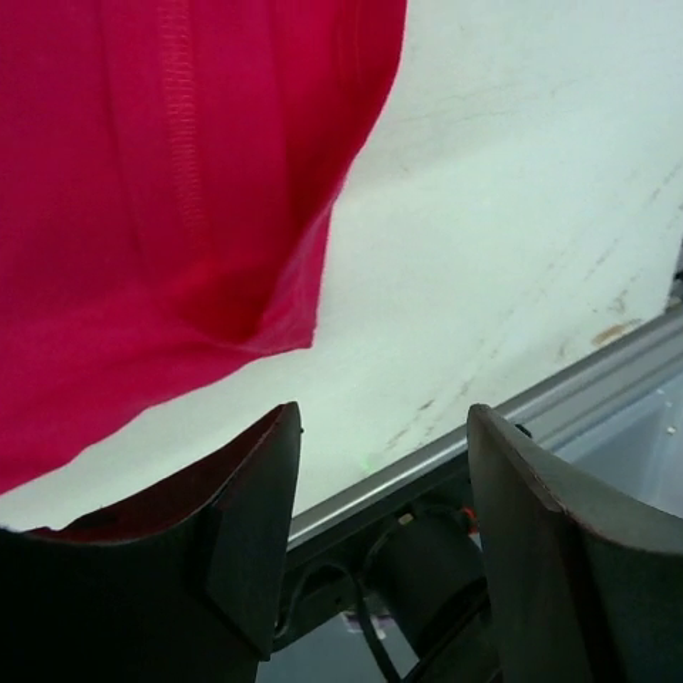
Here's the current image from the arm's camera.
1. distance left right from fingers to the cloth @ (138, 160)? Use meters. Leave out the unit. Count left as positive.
0.074
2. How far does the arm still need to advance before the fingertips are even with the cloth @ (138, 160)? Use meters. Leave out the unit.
0.070
